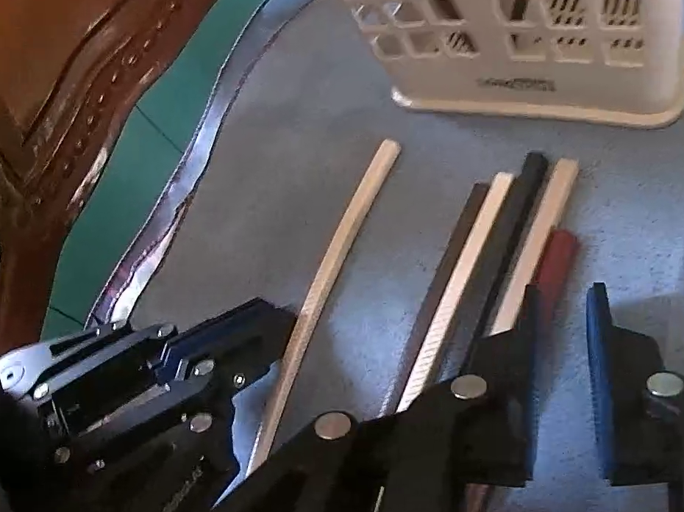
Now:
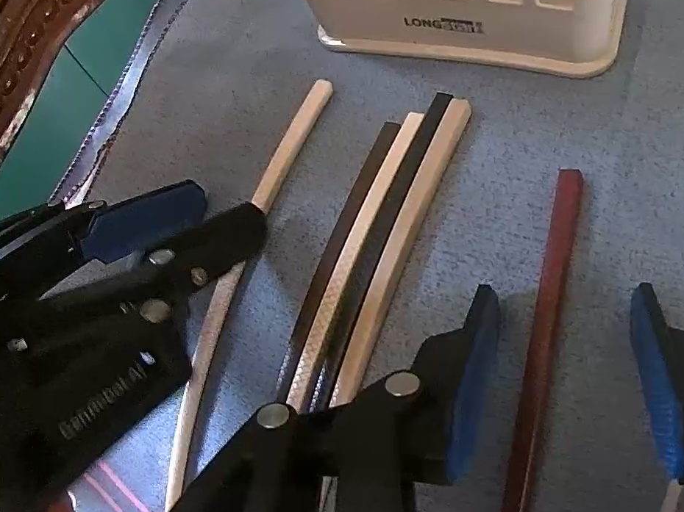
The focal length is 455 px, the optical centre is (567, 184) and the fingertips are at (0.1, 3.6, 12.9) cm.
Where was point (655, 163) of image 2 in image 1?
out of view
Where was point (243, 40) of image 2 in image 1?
[316, 100]
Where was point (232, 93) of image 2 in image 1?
[311, 153]
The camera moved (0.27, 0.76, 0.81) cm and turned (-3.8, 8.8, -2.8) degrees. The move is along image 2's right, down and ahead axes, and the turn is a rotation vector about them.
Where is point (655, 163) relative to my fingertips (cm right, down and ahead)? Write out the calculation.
Same point in image 1: out of view, so can't triangulate
Depth by eye ≈ 14.7 cm
Right of the camera = (x - centre x) · depth / focal length = (655 - 567) · 14.7 / 455 = 2.8 cm
Down from the camera = (y - centre y) · depth / focal length = (163 - 184) · 14.7 / 455 = -0.7 cm
Offset = (right, down, depth) - fingertips = (2.8, -0.7, 14.7) - (0.1, 3.6, 12.9) = (2.7, -4.3, 1.8) cm
Between the fingers? no
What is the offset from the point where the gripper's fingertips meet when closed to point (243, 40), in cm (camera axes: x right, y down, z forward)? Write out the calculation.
Same point in image 1: (316, 100)
Lens distortion: too large to triangulate
Depth by eye ≈ 17.1 cm
Right of the camera ≈ -15.8 cm
Down from the camera ≈ -7.0 cm
Offset = (right, down, depth) - fingertips = (-15.8, -7.0, 17.1) - (0.1, 3.6, 12.9) = (-15.9, -10.6, 4.2) cm
Between the fingers? no
